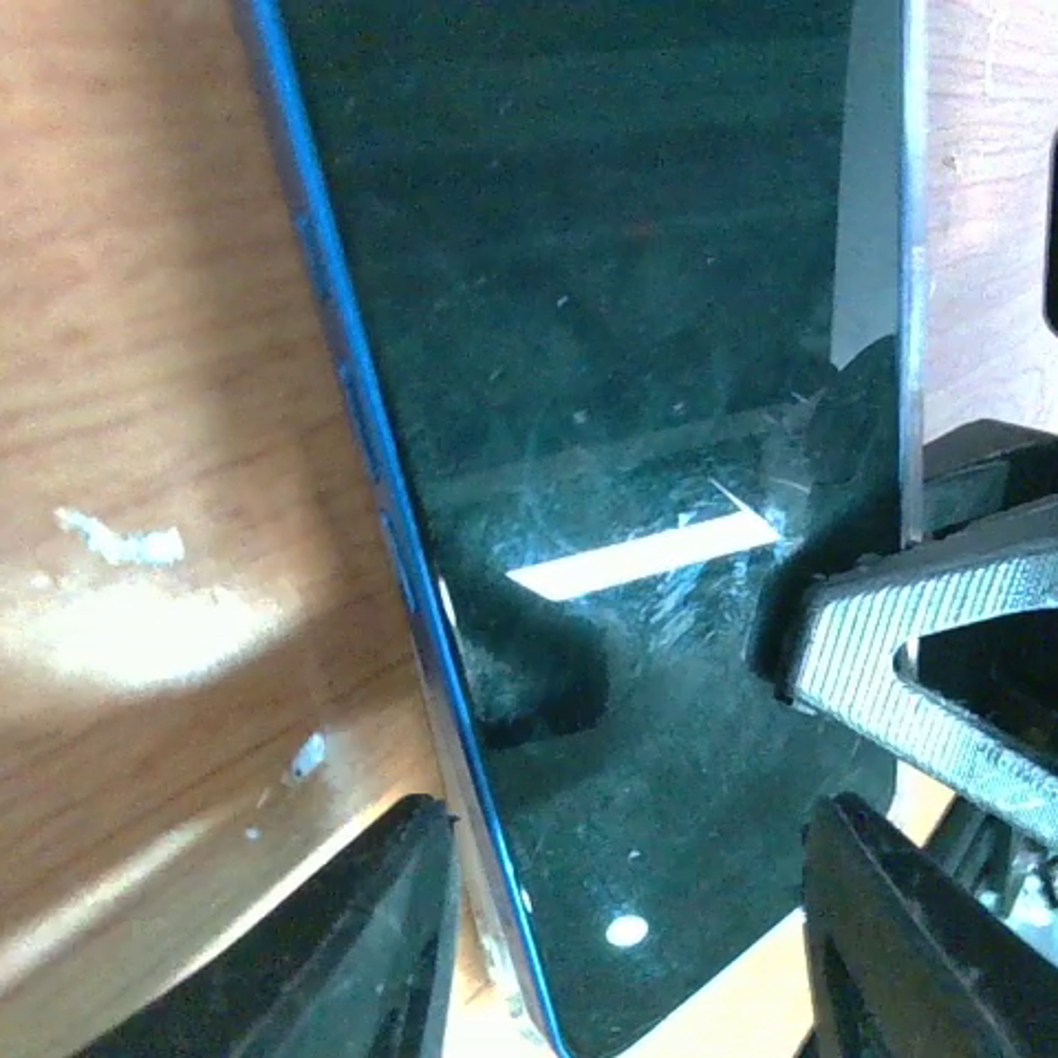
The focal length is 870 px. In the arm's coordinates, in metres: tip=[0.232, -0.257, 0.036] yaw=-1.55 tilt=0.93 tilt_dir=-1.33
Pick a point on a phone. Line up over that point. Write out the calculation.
Phone: pixel (609, 232)
Going straight down, the gripper lands at: (557, 813)
Gap right in the image ≈ 0.001 m
Gap up in the image ≈ 0.065 m
Image right, in the arm's axes = (cos(yaw), sin(yaw)) = (cos(-1.55), sin(-1.55)) = (0.021, -1.000)
Image up, in the arm's axes = (-sin(yaw), cos(yaw)) = (1.000, 0.021)
Move = gap right × image right + gap up × image up = 0.001 × (0.021, -1.000) + 0.065 × (1.000, 0.021) = (0.065, 0.000) m
New position = tip + move = (0.232, -0.257) + (0.065, 0.000) = (0.297, -0.257) m
Length of the move = √(0.065² + 0.000²) = 0.065 m
Lined up before the move (within 0.02 m)? 0.065 ≥ 0.02, so no
